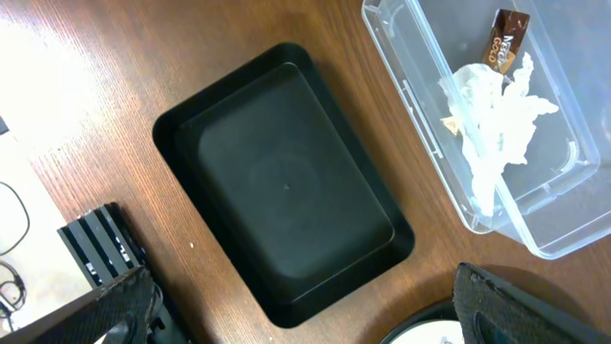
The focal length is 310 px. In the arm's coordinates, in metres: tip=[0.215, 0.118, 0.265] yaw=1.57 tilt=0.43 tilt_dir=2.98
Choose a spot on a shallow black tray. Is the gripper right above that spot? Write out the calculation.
Shallow black tray: at (285, 182)
Going straight down, the gripper lands at: (289, 193)
Error right in the image ≈ -0.005 m
Error up in the image ≈ 0.014 m
Image right, in the arm's axes = (cos(yaw), sin(yaw)) = (cos(1.57), sin(1.57)) = (0.001, 1.000)
Image up, in the arm's axes = (-sin(yaw), cos(yaw)) = (-1.000, 0.001)
Move = error right * image right + error up * image up = -0.005 * (0.001, 1.000) + 0.014 * (-1.000, 0.001) = (-0.014, -0.005) m
Goal = tip + move = (0.215, 0.118) + (-0.014, -0.005) = (0.201, 0.113) m
Distance to move = sqrt((-0.014)^2 + (-0.005)^2) = 0.015 m
Lined up (within 0.02 m)? 0.015 < 0.02, so yes
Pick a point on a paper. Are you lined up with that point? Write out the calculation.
Paper: at (492, 114)
Going straight down, the gripper lands at: (289, 193)
Error right in the image ≈ 0.218 m
Error up in the image ≈ 0.092 m
Image right, in the arm's axes = (cos(yaw), sin(yaw)) = (cos(1.57), sin(1.57)) = (0.001, 1.000)
Image up, in the arm's axes = (-sin(yaw), cos(yaw)) = (-1.000, 0.001)
Move = error right * image right + error up * image up = 0.218 * (0.001, 1.000) + 0.092 * (-1.000, 0.001) = (-0.092, 0.218) m
Goal = tip + move = (0.215, 0.118) + (-0.092, 0.218) = (0.123, 0.336) m
Distance to move = sqrt((-0.092)^2 + 0.218^2) = 0.237 m
Lined up (within 0.02 m)? 0.237 >= 0.02, so no
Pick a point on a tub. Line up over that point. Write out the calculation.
Tub: at (419, 105)
Going straight down, the gripper lands at: (289, 193)
Error right in the image ≈ 0.154 m
Error up in the image ≈ 0.107 m
Image right, in the arm's axes = (cos(yaw), sin(yaw)) = (cos(1.57), sin(1.57)) = (0.001, 1.000)
Image up, in the arm's axes = (-sin(yaw), cos(yaw)) = (-1.000, 0.001)
Move = error right * image right + error up * image up = 0.154 * (0.001, 1.000) + 0.107 * (-1.000, 0.001) = (-0.107, 0.154) m
Goal = tip + move = (0.215, 0.118) + (-0.107, 0.154) = (0.108, 0.272) m
Distance to move = sqrt((-0.107)^2 + 0.154^2) = 0.188 m
Already lined up (within 0.02 m)? 0.188 >= 0.02, so no
